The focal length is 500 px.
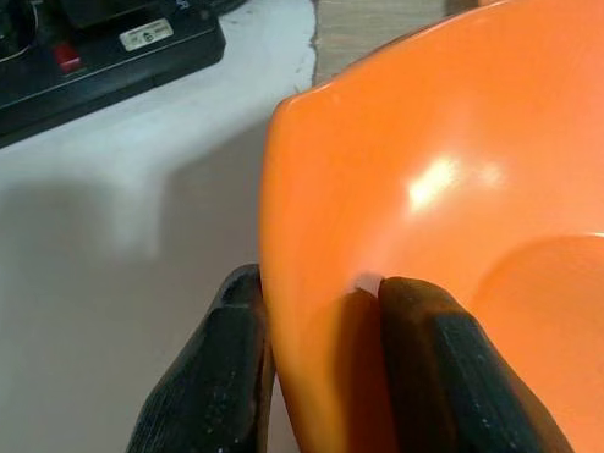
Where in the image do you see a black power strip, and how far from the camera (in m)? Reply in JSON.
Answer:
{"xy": [38, 72], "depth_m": 0.218}

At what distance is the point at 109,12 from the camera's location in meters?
0.208

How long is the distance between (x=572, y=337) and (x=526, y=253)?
0.084 ft

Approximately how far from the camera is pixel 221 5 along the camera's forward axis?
27.2 centimetres

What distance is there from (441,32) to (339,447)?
0.334 feet

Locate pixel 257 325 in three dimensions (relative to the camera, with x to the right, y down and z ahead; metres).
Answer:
(-0.007, 0.015, 0.074)

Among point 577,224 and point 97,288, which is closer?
point 577,224

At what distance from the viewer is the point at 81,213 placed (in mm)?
193

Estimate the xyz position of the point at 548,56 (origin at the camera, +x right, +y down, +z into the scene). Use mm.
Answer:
(66, -45, 136)

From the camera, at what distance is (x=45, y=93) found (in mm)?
215

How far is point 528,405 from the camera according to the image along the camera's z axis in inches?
2.43

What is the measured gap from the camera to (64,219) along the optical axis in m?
0.191

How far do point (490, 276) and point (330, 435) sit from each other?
77mm

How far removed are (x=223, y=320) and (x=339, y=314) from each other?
1.05 inches

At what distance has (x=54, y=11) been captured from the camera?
0.763ft

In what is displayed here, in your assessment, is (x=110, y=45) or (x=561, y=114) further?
(x=110, y=45)

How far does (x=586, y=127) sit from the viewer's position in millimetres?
140

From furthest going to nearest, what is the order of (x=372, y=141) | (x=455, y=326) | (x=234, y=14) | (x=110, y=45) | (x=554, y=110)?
(x=234, y=14) → (x=110, y=45) → (x=554, y=110) → (x=372, y=141) → (x=455, y=326)
